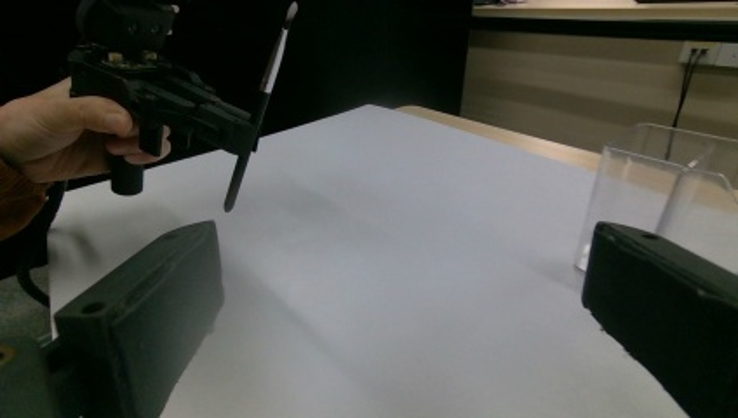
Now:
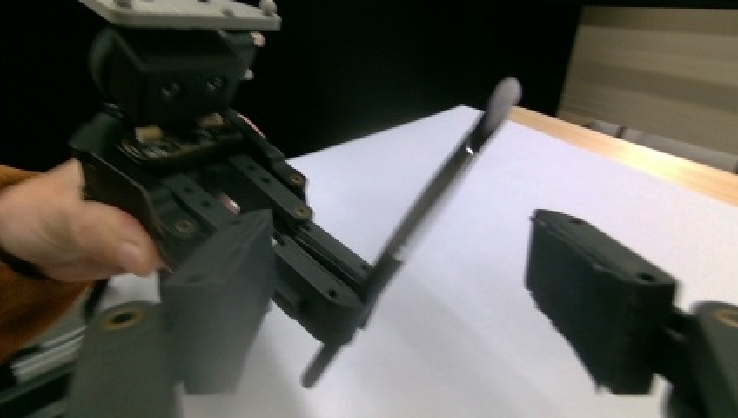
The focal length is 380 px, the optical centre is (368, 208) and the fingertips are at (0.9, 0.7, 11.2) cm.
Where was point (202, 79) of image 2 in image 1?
[150, 24]
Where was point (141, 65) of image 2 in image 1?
[116, 10]
